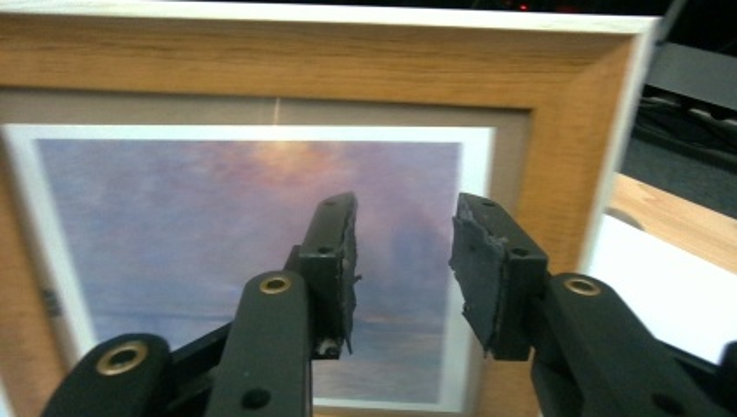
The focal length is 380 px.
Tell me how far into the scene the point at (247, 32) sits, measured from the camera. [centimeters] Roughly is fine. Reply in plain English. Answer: The z-distance from the camera to the point at (247, 32) is 10 cm.
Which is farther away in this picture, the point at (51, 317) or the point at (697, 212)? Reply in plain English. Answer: From the camera's viewpoint, the farther of the point at (51, 317) and the point at (697, 212) is the point at (697, 212).
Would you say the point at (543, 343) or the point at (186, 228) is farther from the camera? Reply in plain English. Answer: From the camera's viewpoint, the farther of the point at (543, 343) and the point at (186, 228) is the point at (186, 228).
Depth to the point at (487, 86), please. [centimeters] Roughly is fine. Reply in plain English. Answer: The point at (487, 86) has a depth from the camera of 13 cm.
